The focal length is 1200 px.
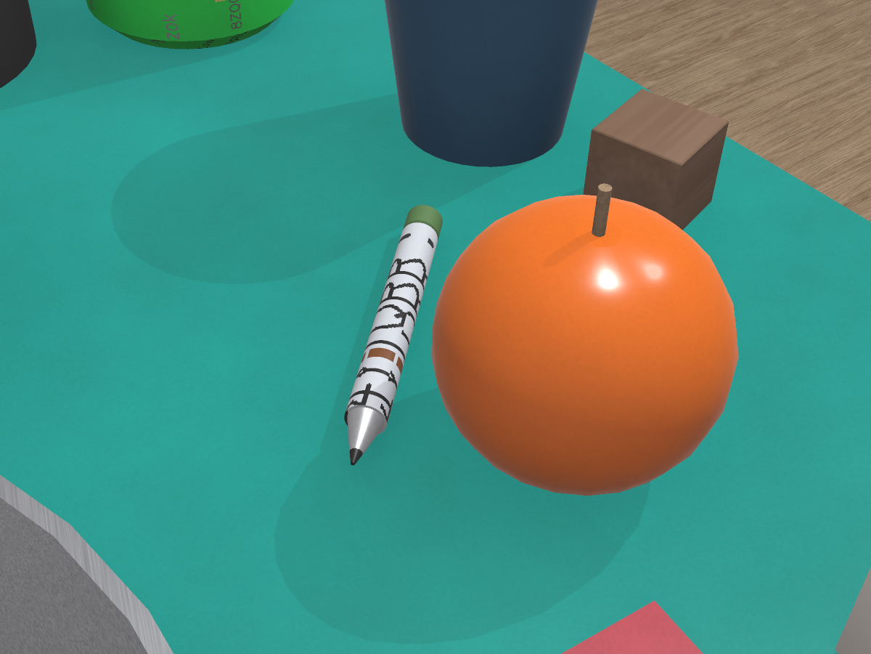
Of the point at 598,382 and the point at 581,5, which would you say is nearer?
the point at 598,382

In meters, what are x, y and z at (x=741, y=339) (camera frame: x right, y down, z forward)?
(0.073, 0.003, 0.284)

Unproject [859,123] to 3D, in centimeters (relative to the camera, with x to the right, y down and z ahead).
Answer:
(72.9, -35.1, 206.2)

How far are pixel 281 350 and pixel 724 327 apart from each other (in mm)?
105

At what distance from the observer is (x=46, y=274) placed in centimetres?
29.6

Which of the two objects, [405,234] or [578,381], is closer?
[578,381]

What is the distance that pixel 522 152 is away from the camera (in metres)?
0.335

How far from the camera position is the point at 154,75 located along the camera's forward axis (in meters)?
0.368

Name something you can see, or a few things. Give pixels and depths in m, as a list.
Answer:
- pen (392, 330): 0.270 m

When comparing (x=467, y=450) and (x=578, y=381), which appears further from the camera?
(x=467, y=450)

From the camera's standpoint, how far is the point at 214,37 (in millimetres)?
374

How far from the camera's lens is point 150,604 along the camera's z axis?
0.225 meters

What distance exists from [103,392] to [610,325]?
119 mm

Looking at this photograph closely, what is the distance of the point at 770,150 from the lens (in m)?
1.992

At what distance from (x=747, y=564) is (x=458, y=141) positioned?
0.483ft

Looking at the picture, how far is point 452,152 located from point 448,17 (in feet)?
0.144

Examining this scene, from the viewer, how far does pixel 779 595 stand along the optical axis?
0.230 m

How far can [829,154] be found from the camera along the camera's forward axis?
1.986m
